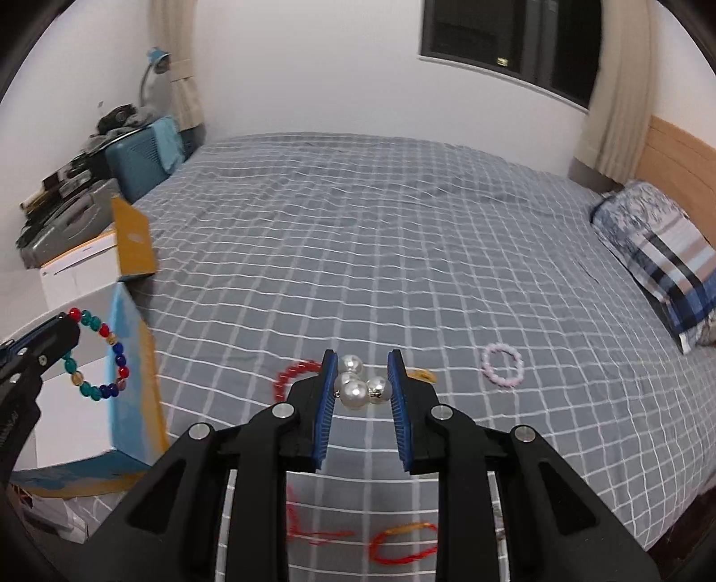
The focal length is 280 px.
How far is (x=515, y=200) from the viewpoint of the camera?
78.0cm

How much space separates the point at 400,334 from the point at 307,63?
107.1 centimetres

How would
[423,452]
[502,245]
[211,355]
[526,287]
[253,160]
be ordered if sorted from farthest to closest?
[253,160]
[502,245]
[526,287]
[211,355]
[423,452]

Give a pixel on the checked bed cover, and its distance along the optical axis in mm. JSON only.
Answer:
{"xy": [403, 251], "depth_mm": 545}

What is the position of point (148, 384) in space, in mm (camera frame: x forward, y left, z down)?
(253, 273, 117)

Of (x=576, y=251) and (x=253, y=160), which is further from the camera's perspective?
(x=253, y=160)

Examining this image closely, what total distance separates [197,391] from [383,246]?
0.430 meters

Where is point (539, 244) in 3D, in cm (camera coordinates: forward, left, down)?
(62.4, -46.2, -12.6)

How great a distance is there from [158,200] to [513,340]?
1.029m

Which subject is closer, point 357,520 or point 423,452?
point 423,452

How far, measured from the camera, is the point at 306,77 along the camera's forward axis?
83.0cm

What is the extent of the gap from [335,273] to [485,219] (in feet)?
1.541

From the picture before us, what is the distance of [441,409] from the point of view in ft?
0.248

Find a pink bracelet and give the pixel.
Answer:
(502, 364)

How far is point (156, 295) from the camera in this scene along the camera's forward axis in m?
0.391

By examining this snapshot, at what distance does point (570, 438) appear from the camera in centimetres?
25.6

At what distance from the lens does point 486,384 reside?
0.326 metres

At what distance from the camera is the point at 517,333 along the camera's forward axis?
0.388 meters

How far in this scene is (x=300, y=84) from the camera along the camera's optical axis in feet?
2.788
